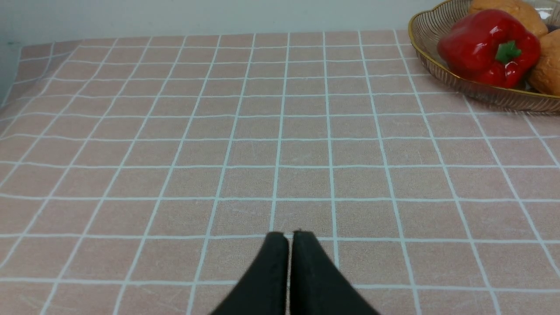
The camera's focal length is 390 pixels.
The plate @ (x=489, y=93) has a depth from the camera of 14.9 inches.
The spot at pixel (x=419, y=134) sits 14.7 inches from the camera.
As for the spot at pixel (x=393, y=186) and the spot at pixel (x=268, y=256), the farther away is the spot at pixel (x=393, y=186).
